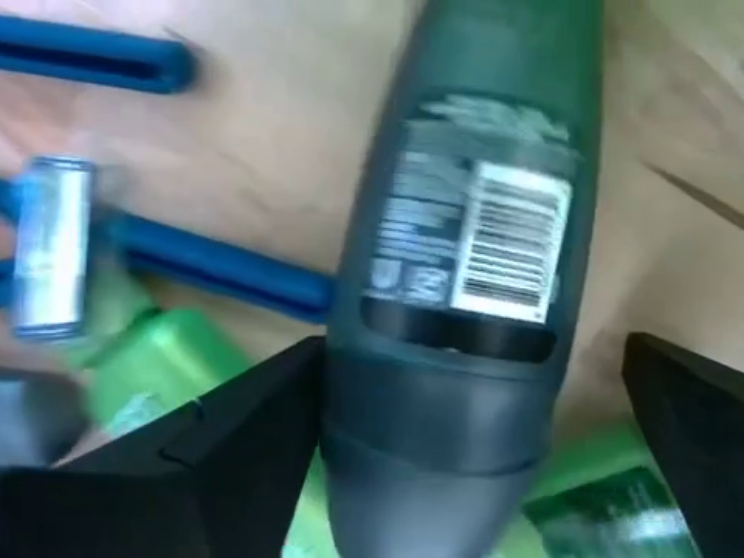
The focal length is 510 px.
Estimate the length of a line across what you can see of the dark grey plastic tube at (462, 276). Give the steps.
Real span: about 3.9 cm
Opposite edges: (342, 257), (581, 296)
Span in pixels = sqrt((581 - 342)^2 + (296 - 257)^2) = 242 px
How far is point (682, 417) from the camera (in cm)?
8.7
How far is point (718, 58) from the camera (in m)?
0.089
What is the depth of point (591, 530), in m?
0.104
